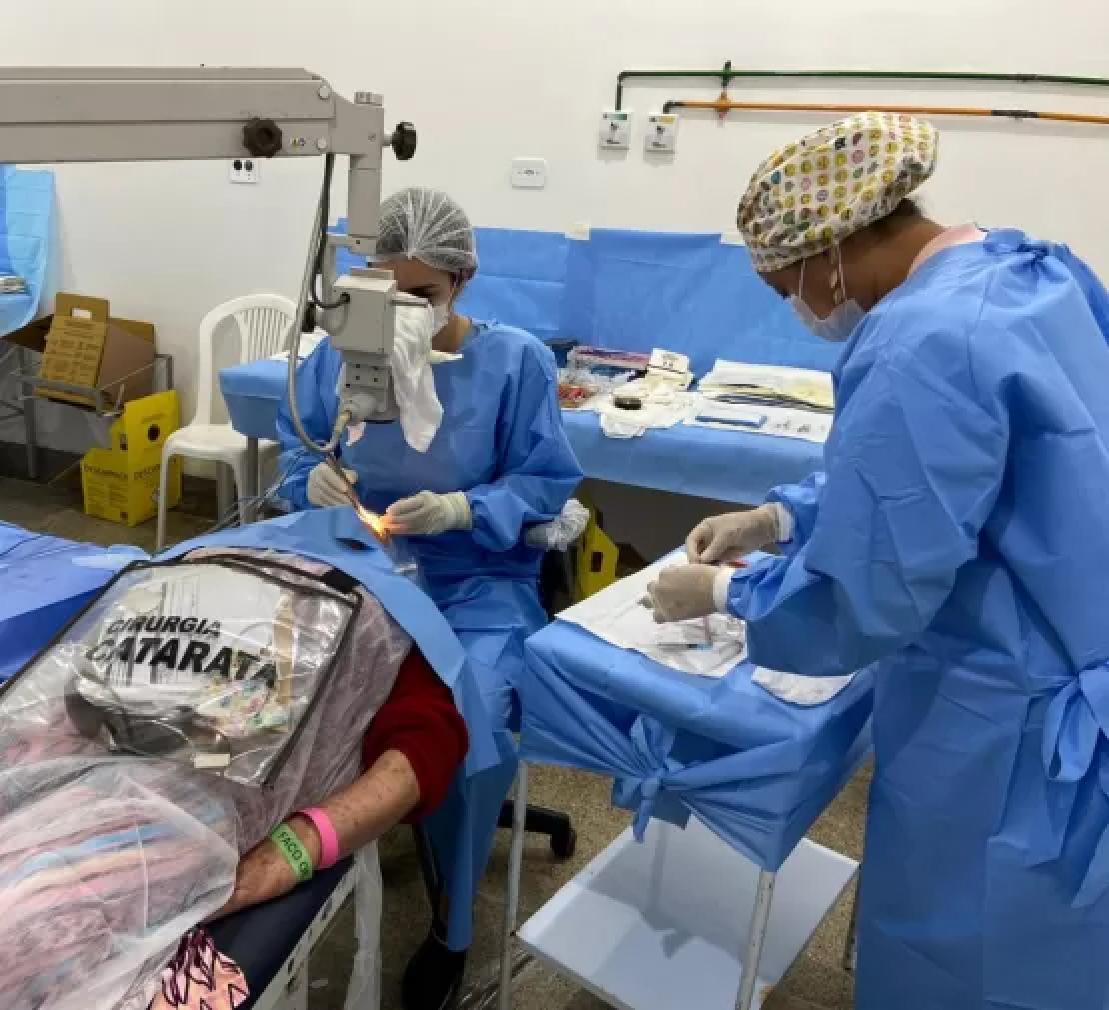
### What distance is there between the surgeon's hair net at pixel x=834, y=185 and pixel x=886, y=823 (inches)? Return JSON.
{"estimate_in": 31.6}

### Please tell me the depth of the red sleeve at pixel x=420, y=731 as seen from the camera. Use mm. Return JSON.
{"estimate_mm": 1997}

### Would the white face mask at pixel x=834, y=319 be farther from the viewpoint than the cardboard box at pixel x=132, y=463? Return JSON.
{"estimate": false}

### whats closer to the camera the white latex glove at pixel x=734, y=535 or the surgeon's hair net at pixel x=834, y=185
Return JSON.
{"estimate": "surgeon's hair net"}

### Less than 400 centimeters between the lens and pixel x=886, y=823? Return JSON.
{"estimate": true}

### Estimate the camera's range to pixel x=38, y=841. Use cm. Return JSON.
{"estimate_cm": 167.5}

